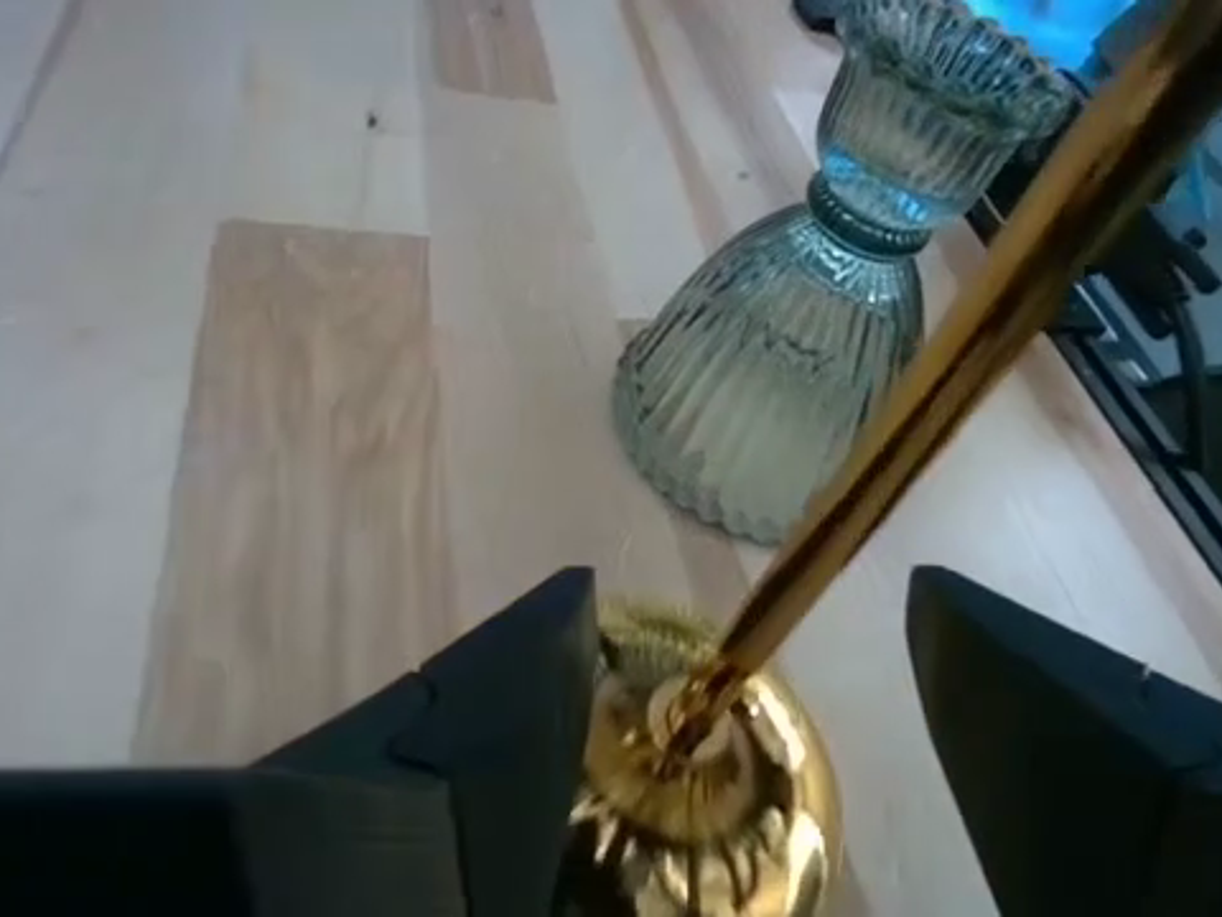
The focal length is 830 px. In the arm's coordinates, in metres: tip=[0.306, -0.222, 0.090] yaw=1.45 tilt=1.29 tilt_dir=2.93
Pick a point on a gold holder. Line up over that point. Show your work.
Gold holder: at (709, 811)
Going straight down, the gripper lands at: (678, 756)
Error right in the picture ≈ 0.007 m
Error up in the picture ≈ -0.005 m
Picture right, in the arm's axes = (cos(yaw), sin(yaw)) = (cos(1.45), sin(1.45)) = (0.121, 0.993)
Picture up, in the arm's axes = (-sin(yaw), cos(yaw)) = (-0.993, 0.121)
Move = error right × picture right + error up × picture up = 0.007 × (0.121, 0.993) + (-0.005) × (-0.993, 0.121) = (0.006, 0.006) m
Goal = tip + move = (0.306, -0.222) + (0.006, 0.006) = (0.312, -0.216) m
Length of the move = √(0.006² + 0.006²) = 0.008 m
Lined up before moving (within 0.02 m)? 0.008 < 0.02, so yes
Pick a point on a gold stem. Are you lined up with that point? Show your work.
Gold stem: at (1149, 113)
Going straight down, the gripper lands at: (678, 756)
Error right in the picture ≈ -0.007 m (measured parallel to the ground, though from here the point appears right of the landing spot)
Error up in the picture ≈ -0.030 m (measured parallel to the ground, though from here the point appears above the landing spot)
Picture right, in the arm's axes = (cos(yaw), sin(yaw)) = (cos(1.45), sin(1.45)) = (0.121, 0.993)
Picture up, in the arm's axes = (-sin(yaw), cos(yaw)) = (-0.993, 0.121)
Move = error right × picture right + error up × picture up = -0.007 × (0.121, 0.993) + (-0.030) × (-0.993, 0.121) = (0.029, -0.011) m
Goal = tip + move = (0.306, -0.222) + (0.029, -0.011) = (0.335, -0.233) m
Length of the move = √(0.029² + (-0.011)²) = 0.031 m
Lined up (within 0.02 m)? 0.031 ≥ 0.02, so no
